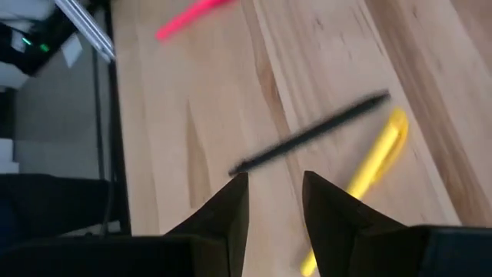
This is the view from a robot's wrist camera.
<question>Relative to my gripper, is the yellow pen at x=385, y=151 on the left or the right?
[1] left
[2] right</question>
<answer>[2] right</answer>
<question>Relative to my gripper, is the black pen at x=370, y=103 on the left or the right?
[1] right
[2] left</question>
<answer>[1] right</answer>
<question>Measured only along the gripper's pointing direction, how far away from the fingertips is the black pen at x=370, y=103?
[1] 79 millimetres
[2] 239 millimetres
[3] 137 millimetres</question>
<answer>[1] 79 millimetres</answer>
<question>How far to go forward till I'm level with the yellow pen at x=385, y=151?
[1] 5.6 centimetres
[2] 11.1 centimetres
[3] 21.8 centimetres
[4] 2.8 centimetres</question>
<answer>[1] 5.6 centimetres</answer>
